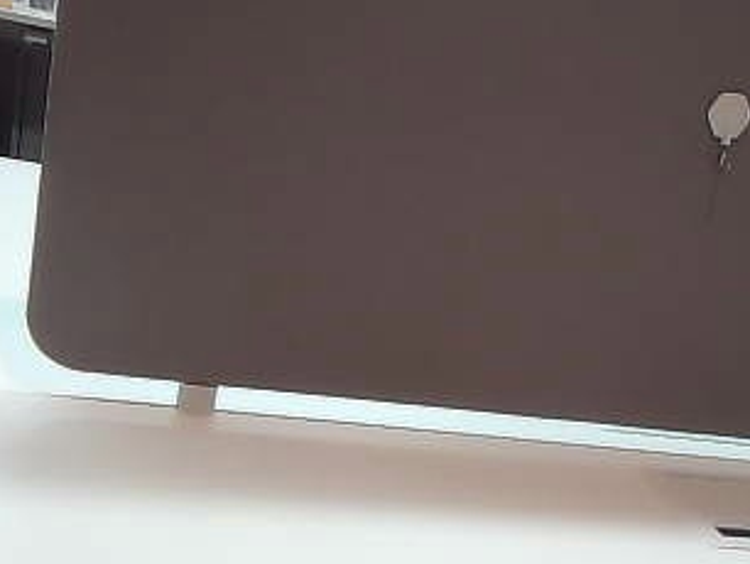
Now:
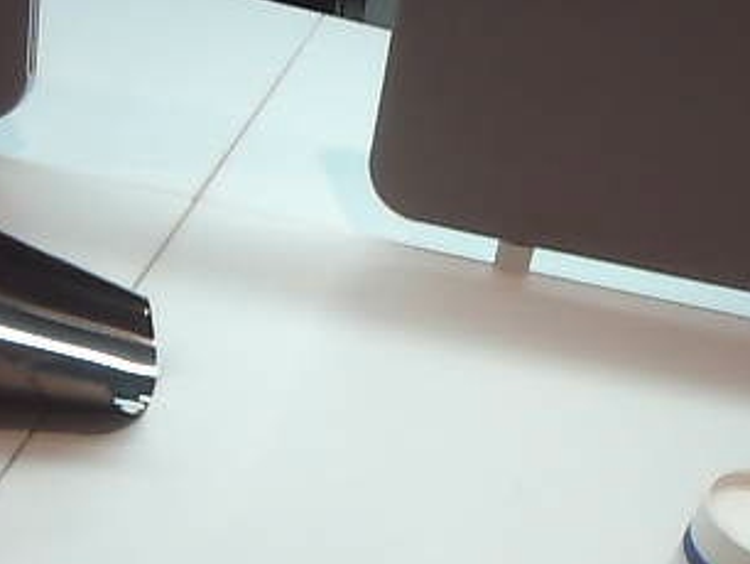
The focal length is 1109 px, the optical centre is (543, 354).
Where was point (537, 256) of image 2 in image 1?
[222, 393]
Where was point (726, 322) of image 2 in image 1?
[420, 439]
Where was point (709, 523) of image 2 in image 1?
out of view
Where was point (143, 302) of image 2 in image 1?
out of view
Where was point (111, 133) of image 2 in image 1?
out of view
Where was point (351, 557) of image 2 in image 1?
out of view
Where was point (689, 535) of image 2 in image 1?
out of view
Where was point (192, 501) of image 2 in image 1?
out of view
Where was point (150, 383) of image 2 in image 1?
out of view
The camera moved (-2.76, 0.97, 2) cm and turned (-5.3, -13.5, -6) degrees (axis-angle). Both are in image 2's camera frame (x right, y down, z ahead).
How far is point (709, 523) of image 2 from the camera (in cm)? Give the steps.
Match in image 1: out of view, so can't triangulate
Estimated depth ≈ 29.4 cm
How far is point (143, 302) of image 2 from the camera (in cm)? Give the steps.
Match in image 1: out of view, so can't triangulate
Estimated depth ≈ 49.2 cm
